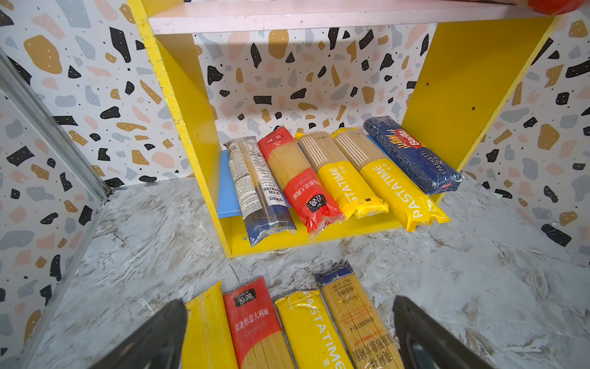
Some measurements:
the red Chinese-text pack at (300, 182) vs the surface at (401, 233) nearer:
The red Chinese-text pack at (300, 182)
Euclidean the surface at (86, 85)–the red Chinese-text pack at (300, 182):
55 cm
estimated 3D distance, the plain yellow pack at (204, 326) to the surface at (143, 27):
39 cm
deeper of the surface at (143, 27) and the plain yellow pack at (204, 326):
The plain yellow pack at (204, 326)
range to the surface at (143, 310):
40 cm
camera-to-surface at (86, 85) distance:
48 cm
